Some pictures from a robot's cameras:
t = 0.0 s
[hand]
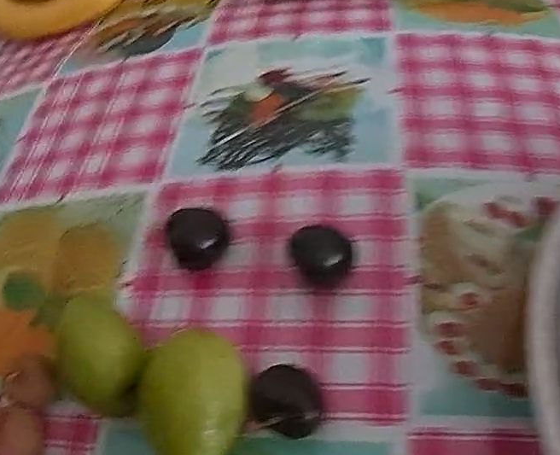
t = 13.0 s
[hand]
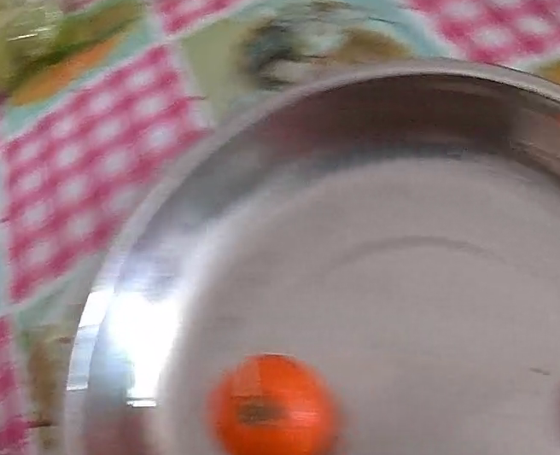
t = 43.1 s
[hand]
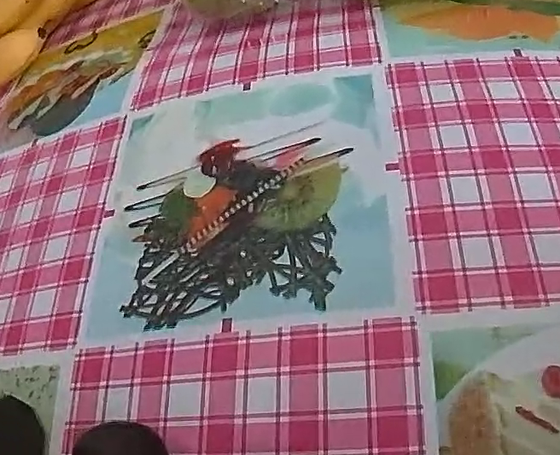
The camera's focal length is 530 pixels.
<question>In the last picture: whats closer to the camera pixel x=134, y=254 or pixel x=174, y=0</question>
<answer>Looks like pixel x=134, y=254.</answer>
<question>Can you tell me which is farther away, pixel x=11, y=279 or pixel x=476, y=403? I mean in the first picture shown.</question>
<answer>Pixel x=11, y=279 sits farther back.</answer>
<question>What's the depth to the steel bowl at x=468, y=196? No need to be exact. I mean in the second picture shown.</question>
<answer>That's 19 cm.</answer>
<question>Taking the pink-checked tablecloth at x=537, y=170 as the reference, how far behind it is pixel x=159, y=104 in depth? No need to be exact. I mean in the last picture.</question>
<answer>About 7 cm further away.</answer>
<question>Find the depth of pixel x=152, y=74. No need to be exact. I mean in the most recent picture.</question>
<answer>The camera is 27 cm from pixel x=152, y=74.</answer>
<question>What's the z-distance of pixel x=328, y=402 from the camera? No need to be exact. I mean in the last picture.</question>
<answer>14 cm, roughly.</answer>
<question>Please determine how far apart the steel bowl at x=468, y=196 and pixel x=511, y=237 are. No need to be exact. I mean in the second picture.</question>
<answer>Close to 2 cm.</answer>
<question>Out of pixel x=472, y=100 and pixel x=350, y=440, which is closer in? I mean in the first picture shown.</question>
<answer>Pixel x=350, y=440 is the nearer one.</answer>
